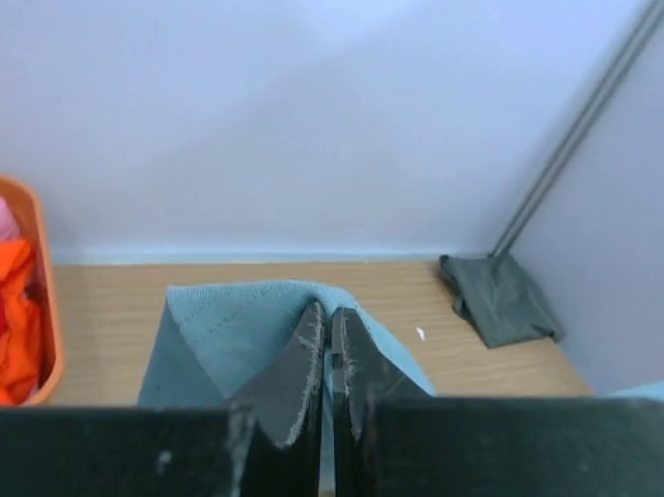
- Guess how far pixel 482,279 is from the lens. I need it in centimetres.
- 112.9 centimetres
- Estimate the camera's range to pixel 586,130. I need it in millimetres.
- 1072 millimetres
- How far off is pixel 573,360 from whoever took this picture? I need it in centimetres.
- 110.3 centimetres
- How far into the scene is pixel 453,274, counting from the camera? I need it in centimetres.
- 108.7 centimetres
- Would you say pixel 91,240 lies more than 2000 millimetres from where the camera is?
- no
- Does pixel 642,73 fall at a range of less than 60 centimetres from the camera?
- no
